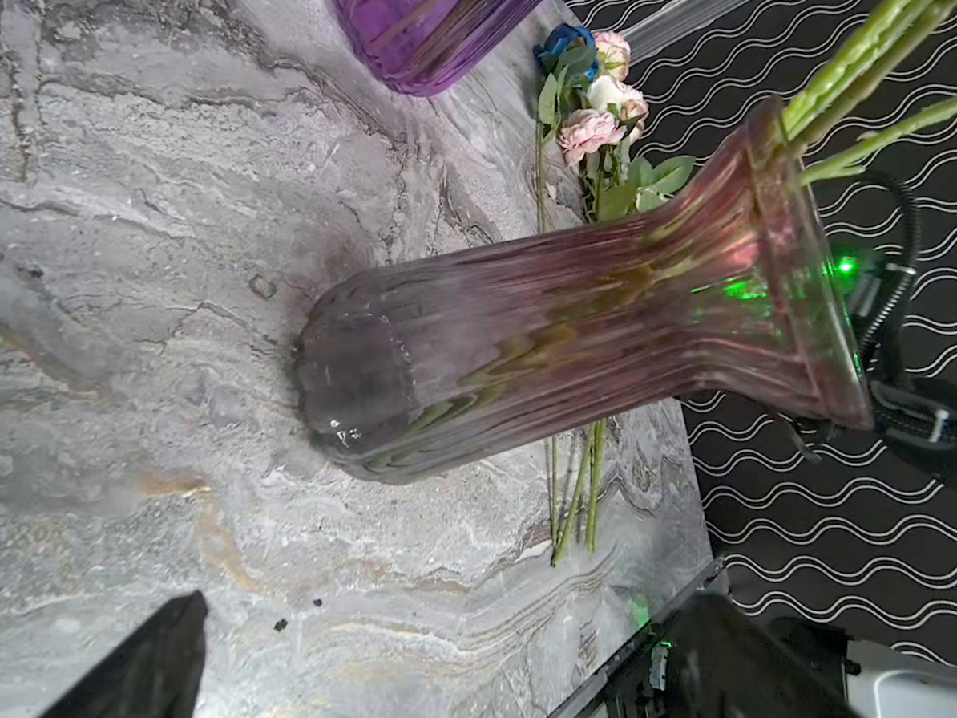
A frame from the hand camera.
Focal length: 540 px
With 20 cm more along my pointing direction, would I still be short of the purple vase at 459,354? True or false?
false
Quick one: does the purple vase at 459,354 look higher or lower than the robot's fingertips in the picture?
higher
